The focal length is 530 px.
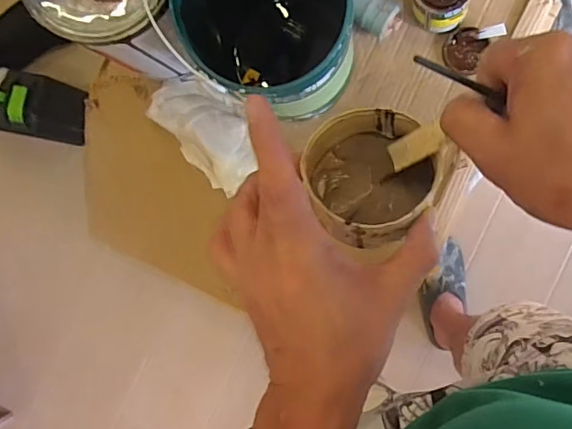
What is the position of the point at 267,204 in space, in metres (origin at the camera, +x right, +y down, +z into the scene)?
(-0.009, -0.006, 0.283)

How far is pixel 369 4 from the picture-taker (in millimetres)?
627

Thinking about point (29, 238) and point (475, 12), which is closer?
point (475, 12)

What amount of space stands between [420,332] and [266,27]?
2.687 feet

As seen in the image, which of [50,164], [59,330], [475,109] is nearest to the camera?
[475,109]

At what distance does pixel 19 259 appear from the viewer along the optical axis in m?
1.44

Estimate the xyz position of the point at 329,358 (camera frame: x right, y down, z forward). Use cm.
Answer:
(2.4, 7.7, 28.4)

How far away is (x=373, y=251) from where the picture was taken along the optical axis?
34.1cm

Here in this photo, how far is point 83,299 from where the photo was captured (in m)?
1.53

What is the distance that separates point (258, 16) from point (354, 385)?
0.47 meters

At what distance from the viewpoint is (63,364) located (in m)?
1.54

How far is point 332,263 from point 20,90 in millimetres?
1031

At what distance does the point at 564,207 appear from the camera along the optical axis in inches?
8.61

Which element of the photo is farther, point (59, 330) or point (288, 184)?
point (59, 330)

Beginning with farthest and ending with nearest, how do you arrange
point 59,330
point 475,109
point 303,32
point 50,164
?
1. point 59,330
2. point 50,164
3. point 303,32
4. point 475,109

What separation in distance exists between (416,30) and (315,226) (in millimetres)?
472

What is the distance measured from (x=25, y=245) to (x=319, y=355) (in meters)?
1.32

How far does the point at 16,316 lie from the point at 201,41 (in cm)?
109.9

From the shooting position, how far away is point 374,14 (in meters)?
0.63

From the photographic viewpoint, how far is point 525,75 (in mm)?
230

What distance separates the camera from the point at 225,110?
0.68 metres

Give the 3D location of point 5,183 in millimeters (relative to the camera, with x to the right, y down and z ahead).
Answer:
(-676, -79, 1398)

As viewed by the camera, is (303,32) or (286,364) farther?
(303,32)
